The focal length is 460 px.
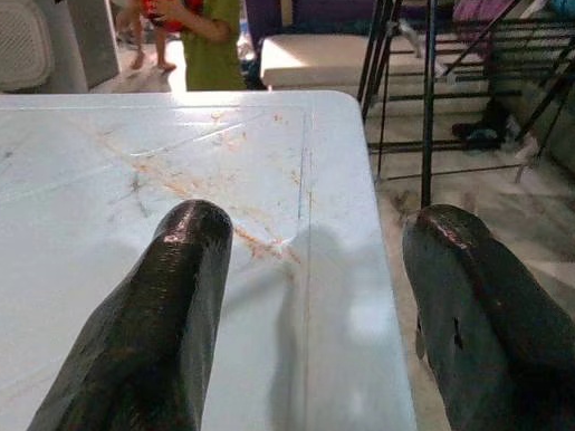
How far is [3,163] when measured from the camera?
0.867 ft

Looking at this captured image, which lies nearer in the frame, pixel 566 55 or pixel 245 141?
pixel 245 141

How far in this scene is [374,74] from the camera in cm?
122.3

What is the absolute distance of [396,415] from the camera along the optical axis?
13.9 cm

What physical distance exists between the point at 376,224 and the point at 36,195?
0.174 m

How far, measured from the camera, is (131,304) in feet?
0.214

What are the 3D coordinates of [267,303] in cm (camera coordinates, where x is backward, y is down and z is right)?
(-17.4, 3.3, -0.7)

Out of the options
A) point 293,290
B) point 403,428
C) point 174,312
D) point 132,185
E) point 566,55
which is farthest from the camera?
point 566,55

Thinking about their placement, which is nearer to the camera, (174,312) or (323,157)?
(174,312)

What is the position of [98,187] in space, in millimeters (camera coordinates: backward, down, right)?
(-238, -15, -99)

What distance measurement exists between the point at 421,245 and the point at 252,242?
113 mm

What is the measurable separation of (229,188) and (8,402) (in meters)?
0.129

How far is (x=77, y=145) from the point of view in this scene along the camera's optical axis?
27.5cm

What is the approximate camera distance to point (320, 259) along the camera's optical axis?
0.625ft

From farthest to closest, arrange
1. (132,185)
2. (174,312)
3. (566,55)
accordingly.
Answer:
(566,55), (132,185), (174,312)

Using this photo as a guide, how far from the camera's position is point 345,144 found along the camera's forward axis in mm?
264

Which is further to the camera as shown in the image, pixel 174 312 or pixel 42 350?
pixel 42 350

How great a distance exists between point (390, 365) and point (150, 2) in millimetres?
1213

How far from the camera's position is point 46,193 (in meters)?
0.236

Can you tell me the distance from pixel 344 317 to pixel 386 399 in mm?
33

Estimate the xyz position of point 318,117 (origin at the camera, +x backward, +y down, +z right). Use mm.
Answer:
(-290, -63, 20)

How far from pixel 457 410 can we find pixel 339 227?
0.132 metres

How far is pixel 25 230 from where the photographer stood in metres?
0.211
